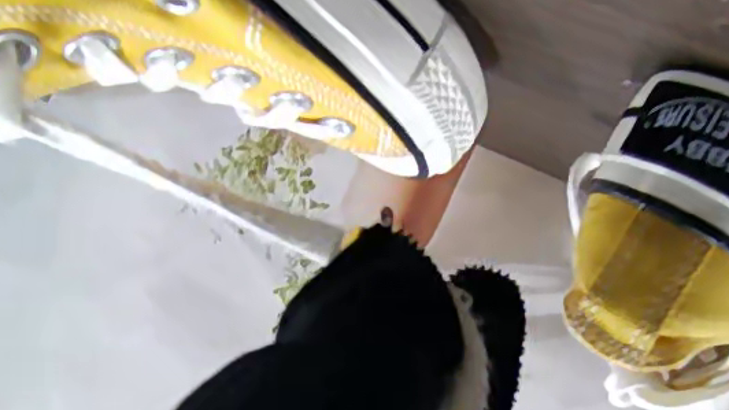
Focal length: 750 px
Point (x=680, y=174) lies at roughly 149 millimeters from the camera.
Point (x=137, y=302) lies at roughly 661 millimeters from the camera.
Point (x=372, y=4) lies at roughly 188 millimeters from the camera.
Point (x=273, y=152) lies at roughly 597 millimeters from the camera.
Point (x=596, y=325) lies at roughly 161 millimeters from the camera.
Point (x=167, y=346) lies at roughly 639 millimeters from the camera.
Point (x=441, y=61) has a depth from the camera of 211 millimeters.
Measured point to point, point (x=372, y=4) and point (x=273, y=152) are 415 millimeters apart.
